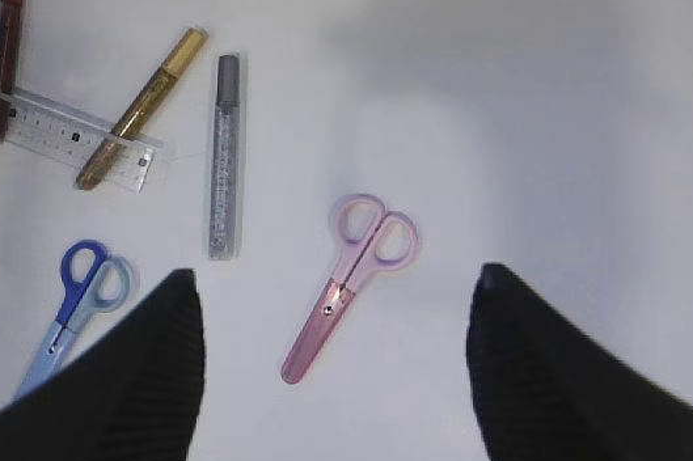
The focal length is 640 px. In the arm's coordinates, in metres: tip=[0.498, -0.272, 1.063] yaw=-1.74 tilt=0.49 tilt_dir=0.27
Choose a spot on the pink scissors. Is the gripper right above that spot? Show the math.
Pink scissors: at (355, 282)
Spot straight below the gripper: (423, 195)
Offset right in the image ≈ -0.040 m
Offset up in the image ≈ -0.051 m
Image right, in the arm's axes = (cos(yaw), sin(yaw)) = (cos(-1.74), sin(-1.74)) = (-0.168, -0.986)
Image up, in the arm's axes = (-sin(yaw), cos(yaw)) = (0.986, -0.168)
Move = offset right * image right + offset up * image up = -0.040 * (-0.168, -0.986) + (-0.051) * (0.986, -0.168) = (-0.044, 0.048) m
Target = tip + move = (0.498, -0.272) + (-0.044, 0.048) = (0.454, -0.224) m
Distance to move = sqrt((-0.044)^2 + 0.048^2) = 0.065 m
Lined up (within 0.02 m)? 0.065 >= 0.02, so no
